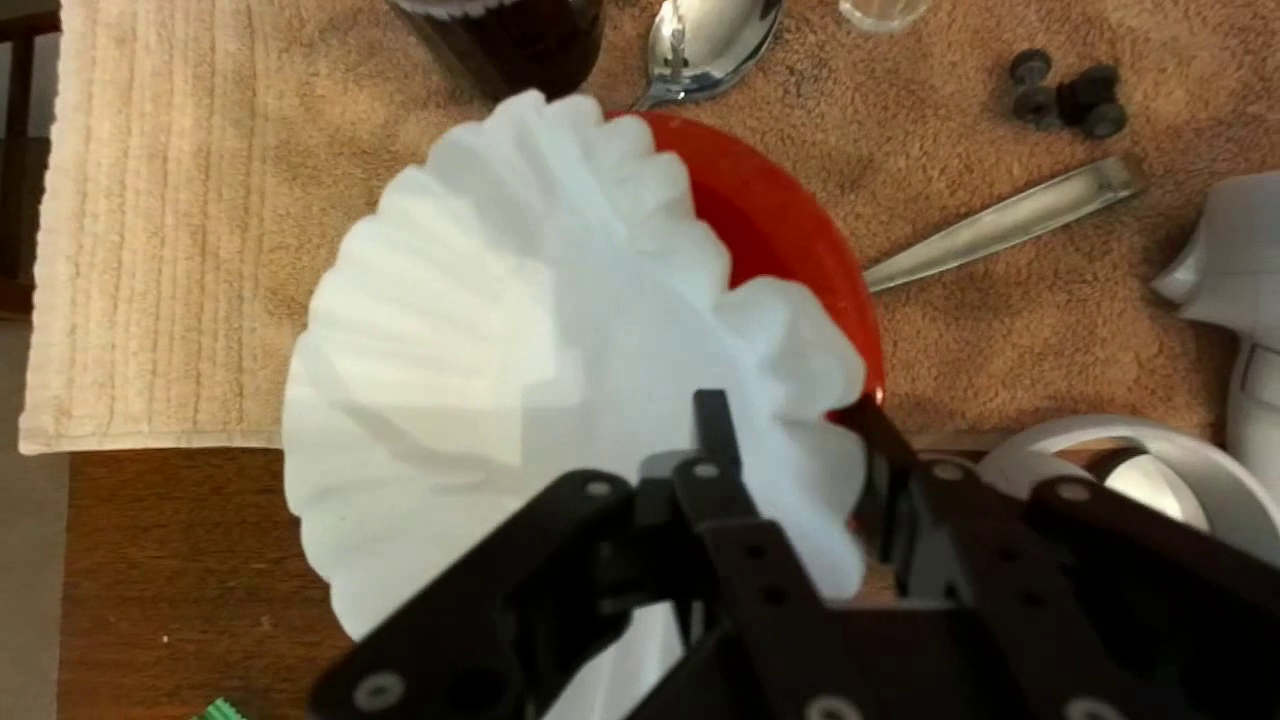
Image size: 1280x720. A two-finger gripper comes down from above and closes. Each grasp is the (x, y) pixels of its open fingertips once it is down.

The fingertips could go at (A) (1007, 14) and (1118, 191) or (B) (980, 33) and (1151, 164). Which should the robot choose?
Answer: B

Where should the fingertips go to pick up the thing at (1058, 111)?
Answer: [[958, 65], [1170, 138]]

